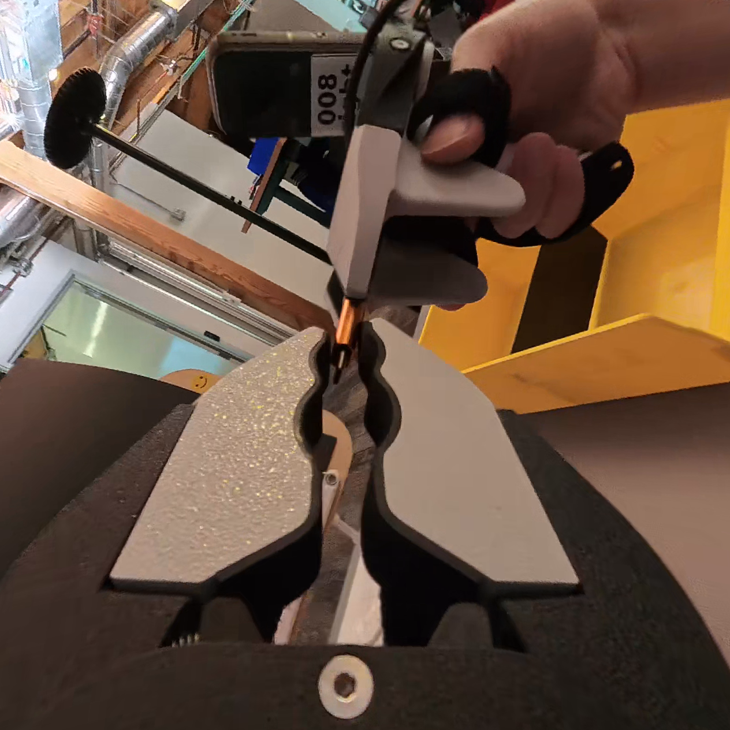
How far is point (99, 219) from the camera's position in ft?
9.413

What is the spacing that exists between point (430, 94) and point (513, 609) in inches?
6.21

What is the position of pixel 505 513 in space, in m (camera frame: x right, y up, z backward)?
(0.022, -0.023, -0.074)

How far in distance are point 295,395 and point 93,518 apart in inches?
1.66

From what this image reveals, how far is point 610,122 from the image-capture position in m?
0.199

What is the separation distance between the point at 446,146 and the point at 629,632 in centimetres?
14.0

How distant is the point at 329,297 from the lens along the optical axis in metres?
0.157

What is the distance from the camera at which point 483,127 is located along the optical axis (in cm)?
15.3

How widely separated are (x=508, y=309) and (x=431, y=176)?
1.488 ft

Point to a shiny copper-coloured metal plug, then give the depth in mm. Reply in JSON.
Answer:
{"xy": [348, 329], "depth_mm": 135}

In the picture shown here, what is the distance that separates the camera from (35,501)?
1.497 ft

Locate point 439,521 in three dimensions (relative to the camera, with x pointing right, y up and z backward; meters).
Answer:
(0.011, -0.024, -0.072)

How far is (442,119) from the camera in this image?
0.512ft

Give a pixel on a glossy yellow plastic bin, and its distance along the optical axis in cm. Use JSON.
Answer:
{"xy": [685, 286], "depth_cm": 37.2}

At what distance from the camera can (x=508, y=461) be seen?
84 mm

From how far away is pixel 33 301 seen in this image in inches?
146.09
